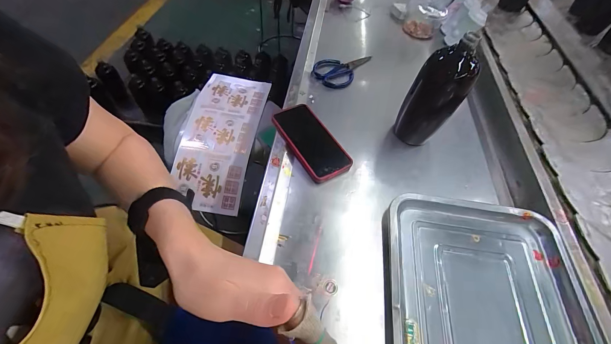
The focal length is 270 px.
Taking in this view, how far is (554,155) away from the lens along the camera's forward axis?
53.9 centimetres

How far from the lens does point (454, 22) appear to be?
2.640ft

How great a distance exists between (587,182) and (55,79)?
31.20 inches

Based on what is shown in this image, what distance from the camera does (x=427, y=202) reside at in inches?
17.33

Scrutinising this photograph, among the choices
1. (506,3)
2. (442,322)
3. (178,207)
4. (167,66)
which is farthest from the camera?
(167,66)

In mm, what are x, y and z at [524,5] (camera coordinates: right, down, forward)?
(737, -562, 922)

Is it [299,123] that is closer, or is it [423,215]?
[423,215]

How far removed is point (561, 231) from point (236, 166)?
69.2cm

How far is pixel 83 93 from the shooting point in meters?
0.266

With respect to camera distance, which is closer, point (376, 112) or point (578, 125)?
point (578, 125)

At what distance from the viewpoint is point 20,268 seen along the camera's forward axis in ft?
0.615

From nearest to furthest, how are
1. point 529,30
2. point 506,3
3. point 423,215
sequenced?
point 423,215
point 529,30
point 506,3

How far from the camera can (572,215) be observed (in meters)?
0.451

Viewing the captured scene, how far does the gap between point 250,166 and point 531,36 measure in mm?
928

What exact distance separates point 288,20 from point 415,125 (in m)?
1.356

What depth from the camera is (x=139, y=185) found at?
328mm

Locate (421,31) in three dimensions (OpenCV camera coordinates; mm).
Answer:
(362, -438, 853)

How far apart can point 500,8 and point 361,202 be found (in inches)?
37.80

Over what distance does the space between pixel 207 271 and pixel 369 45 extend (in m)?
1.023

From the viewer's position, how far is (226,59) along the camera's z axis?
4.300ft

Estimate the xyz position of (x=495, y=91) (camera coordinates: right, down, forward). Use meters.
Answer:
(0.452, -0.192, 0.653)

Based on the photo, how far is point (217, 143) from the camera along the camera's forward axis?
0.793 meters

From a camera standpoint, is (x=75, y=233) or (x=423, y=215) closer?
(x=75, y=233)
